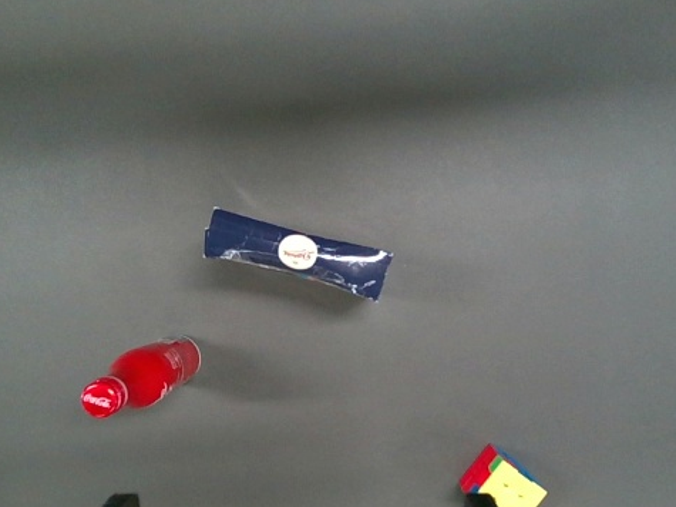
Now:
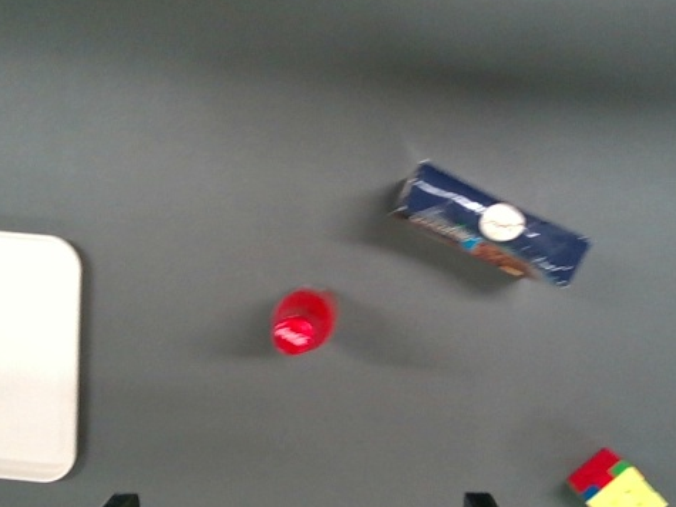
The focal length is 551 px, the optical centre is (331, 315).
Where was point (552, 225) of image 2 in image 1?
[352, 244]
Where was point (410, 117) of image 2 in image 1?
[232, 161]
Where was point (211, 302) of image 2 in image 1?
[81, 369]
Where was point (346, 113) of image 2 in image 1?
[172, 168]
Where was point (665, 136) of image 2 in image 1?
[479, 132]
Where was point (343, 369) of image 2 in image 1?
[218, 411]
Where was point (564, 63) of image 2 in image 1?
[367, 83]
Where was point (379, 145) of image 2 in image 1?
[208, 193]
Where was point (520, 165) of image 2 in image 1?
[346, 186]
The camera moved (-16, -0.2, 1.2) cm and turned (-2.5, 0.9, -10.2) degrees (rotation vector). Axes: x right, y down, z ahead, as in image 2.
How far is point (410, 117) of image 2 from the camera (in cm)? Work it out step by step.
In image 1: (232, 161)
Lens distortion: small
Corrected for the turn = (232, 161) rotated by (2.5, -0.9, 10.2) degrees = (253, 118)
Parallax in x = 253 − 410 = -157 px
Pixels from centre = 253 − 331 = -78 px
Depth = (focal length × move right − pixels from centre × move ahead) / parallax = (551 × (-16) − (-78) × 1.2) / (-157) = (-8816 − (-93.6)) / (-157) = -8722.4 / (-157) = 55.6 cm
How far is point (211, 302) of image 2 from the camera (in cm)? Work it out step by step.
In image 1: (81, 369)
Lens distortion: small
Corrected for the turn = (81, 369) rotated by (2.5, -0.9, 10.2) degrees = (67, 299)
Parallax in x = 67 − 211 = -144 px
Pixels from centre = 67 − 331 = -264 px
Depth = (focal length × move right − pixels from centre × move ahead) / parallax = (551 × (-16) − (-264) × 1.2) / (-144) = (-8816 − (-316.8)) / (-144) = -8499.2 / (-144) = 59.0 cm
